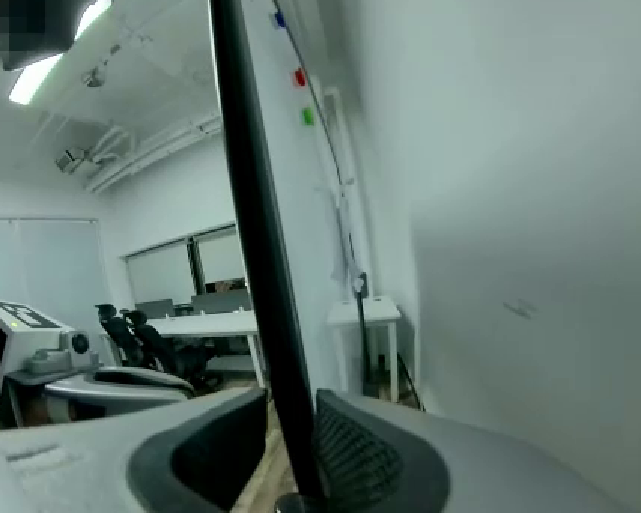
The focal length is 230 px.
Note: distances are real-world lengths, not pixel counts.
Operator: How far apart, point to point, are the point at column 316, row 66 and the point at column 235, row 254? No need to be exact.
Robot: That's roughly 9 feet.
Operator: How far apart, point to point, are the point at column 360, row 137 and the point at column 443, row 191? No need to be exact.
Robot: That's roughly 6 feet.
Operator: How far apart, point to point, are the point at column 85, row 267 and the point at column 232, row 232? No need to be exact.
Robot: That's roughly 8 feet.
Operator: Ranking the point at column 220, row 283 and the point at column 443, row 191 by distance from the camera, which comes out farther?
Robot: The point at column 220, row 283, I'd say.
Operator: the depth at the point at column 232, row 232? No need to be exact.
Robot: Maybe 9 feet.
